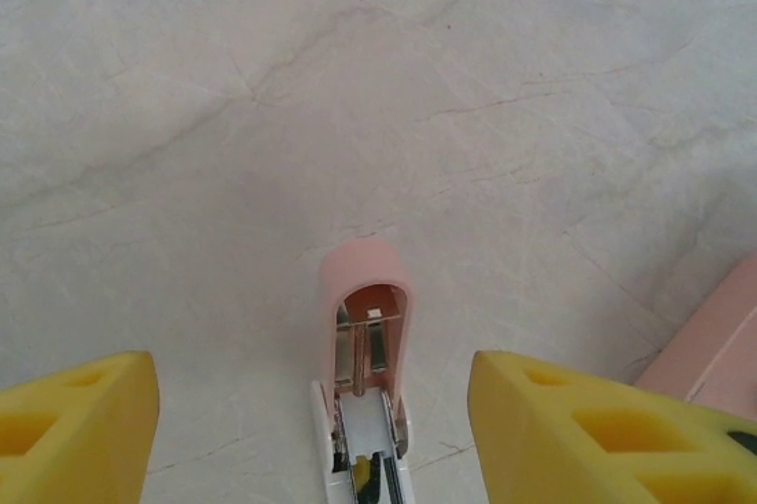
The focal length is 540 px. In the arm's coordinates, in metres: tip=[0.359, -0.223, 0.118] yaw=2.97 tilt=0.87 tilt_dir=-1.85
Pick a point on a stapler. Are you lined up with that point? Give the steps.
Stapler: at (364, 374)
Where the gripper would land if lowered straight down: (277, 393)
Error right in the picture ≈ 0.024 m
Error up in the picture ≈ 0.004 m
Picture right, in the arm's axes = (cos(yaw), sin(yaw)) = (cos(2.97), sin(2.97)) = (-0.985, 0.171)
Picture up, in the arm's axes = (-sin(yaw), cos(yaw)) = (-0.171, -0.985)
Move = error right · picture right + error up · picture up = 0.024 · (-0.985, 0.171) + 0.004 · (-0.171, -0.985) = (-0.024, 0.000) m
Target = tip + move = (0.359, -0.223) + (-0.024, 0.000) = (0.335, -0.223) m
Length of the move = √((-0.024)² + 0.000²) = 0.024 m
Lined up (within 0.02 m)? 0.024 ≥ 0.02, so no
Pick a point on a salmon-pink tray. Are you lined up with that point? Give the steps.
Salmon-pink tray: at (716, 346)
Where the gripper would land if lowered straight down: (277, 393)
Error right in the picture ≈ 0.129 m
Error up in the picture ≈ 0.011 m
Picture right, in the arm's axes = (cos(yaw), sin(yaw)) = (cos(2.97), sin(2.97)) = (-0.985, 0.171)
Picture up, in the arm's axes = (-sin(yaw), cos(yaw)) = (-0.171, -0.985)
Move = error right · picture right + error up · picture up = 0.129 · (-0.985, 0.171) + 0.011 · (-0.171, -0.985) = (-0.129, 0.011) m
Target = tip + move = (0.359, -0.223) + (-0.129, 0.011) = (0.230, -0.212) m
Length of the move = √((-0.129)² + 0.011²) = 0.129 m
Lined up (within 0.02 m)? 0.129 ≥ 0.02, so no
